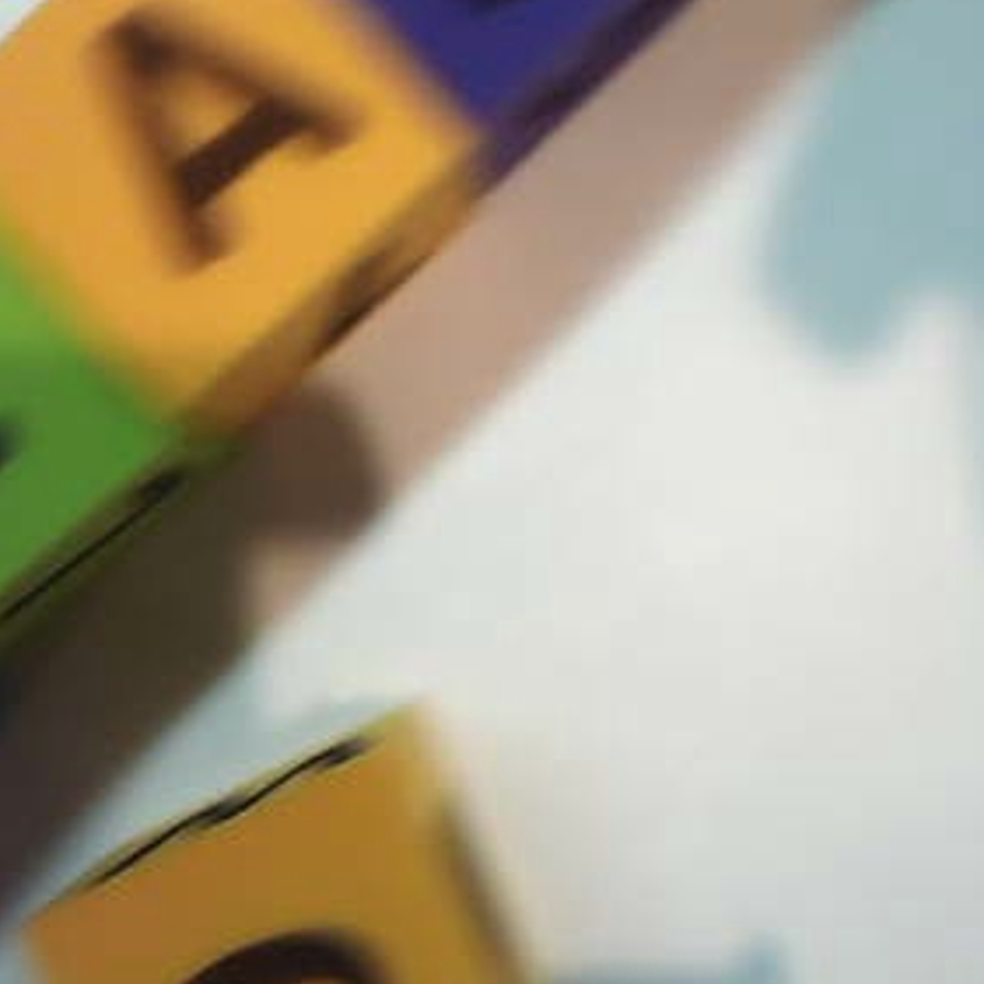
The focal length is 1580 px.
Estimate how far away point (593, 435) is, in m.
0.26
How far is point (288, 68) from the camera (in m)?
0.18
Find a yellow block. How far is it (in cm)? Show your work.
Pixel: (201, 141)
Edges: (56, 295), (367, 7)
Span in the image = sqrt((367 - 56)^2 + (295 - 7)^2) = 424 px
Real span ≈ 4.8 cm
Depth = focal length * real span / span in the image = 1580 * 4.8 / 424 = 17.9 cm
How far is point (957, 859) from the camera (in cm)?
26.5
